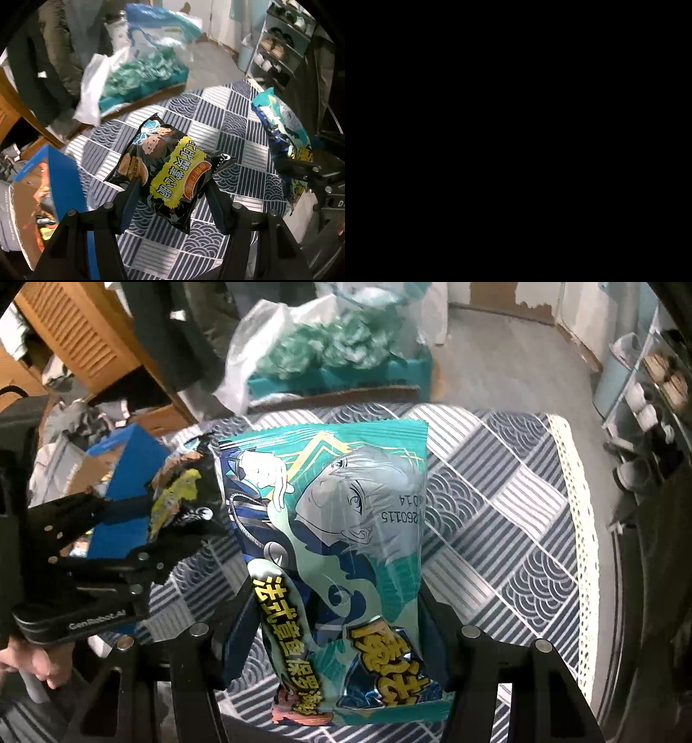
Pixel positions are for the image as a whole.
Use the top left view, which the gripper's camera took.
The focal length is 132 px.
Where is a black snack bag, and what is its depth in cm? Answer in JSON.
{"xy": [168, 164], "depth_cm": 11.3}
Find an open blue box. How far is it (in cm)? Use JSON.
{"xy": [63, 172], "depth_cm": 19.7}
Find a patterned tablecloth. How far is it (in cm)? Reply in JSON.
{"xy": [237, 129], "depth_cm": 31.7}
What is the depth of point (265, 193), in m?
0.236
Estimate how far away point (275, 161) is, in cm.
11.5
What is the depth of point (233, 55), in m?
1.171
